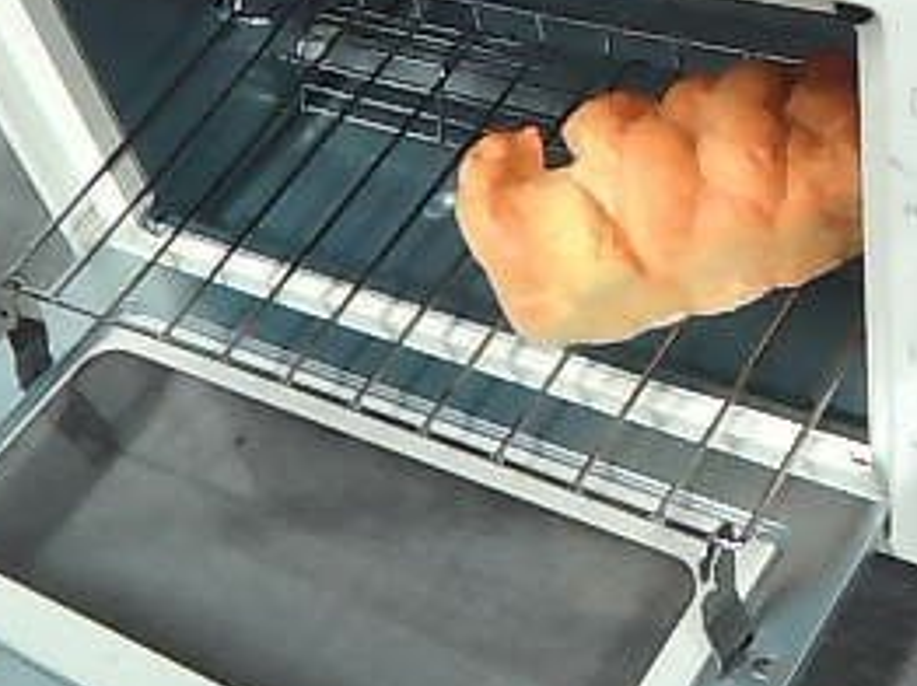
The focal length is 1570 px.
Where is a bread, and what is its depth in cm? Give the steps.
Location: (705, 194)
Edges: (643, 97), (703, 313)
Size in the image = √((703 − 643)² + (313 − 97)²) = 224 px
Real size ≈ 5.6 cm
Depth = focal length × real size / size in the image = 1570 × 5.6 / 224 = 39.2 cm
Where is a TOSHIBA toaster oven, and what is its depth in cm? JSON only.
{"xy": [285, 544], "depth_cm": 50.2}
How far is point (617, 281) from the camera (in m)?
0.393
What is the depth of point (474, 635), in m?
0.464
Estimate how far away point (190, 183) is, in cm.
54.3
